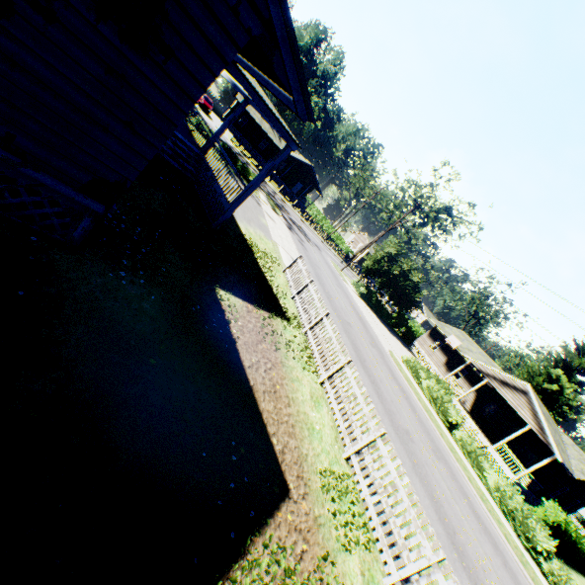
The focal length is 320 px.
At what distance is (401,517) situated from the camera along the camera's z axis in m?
6.34

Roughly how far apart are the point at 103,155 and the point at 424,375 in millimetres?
26067

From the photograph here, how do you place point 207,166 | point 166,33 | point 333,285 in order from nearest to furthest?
point 166,33
point 207,166
point 333,285

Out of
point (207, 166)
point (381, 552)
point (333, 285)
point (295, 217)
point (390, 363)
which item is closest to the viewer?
point (381, 552)

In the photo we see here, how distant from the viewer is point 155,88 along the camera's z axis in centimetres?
450

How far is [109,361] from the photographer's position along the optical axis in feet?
14.9

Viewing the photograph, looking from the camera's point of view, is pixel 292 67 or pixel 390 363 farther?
pixel 390 363

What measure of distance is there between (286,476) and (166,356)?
311 centimetres

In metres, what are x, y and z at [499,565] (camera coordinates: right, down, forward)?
(7.61, 10.06, 11.38)

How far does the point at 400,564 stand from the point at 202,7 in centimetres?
955

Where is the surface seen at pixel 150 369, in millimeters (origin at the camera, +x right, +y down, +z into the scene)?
(-2273, 1238, 5048)

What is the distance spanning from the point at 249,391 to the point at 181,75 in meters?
5.67

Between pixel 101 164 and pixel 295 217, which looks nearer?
pixel 101 164

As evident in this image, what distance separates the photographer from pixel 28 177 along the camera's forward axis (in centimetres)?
470

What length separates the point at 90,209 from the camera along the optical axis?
5333 millimetres

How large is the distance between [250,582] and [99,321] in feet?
13.6

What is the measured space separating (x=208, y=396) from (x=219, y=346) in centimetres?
157

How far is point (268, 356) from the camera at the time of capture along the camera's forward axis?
8.54m

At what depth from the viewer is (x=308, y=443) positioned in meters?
7.14

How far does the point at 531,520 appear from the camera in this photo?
1634 centimetres

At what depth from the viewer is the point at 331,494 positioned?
647 cm

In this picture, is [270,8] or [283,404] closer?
[270,8]

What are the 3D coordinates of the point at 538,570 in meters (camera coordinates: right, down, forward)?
(11.72, 13.29, 14.77)
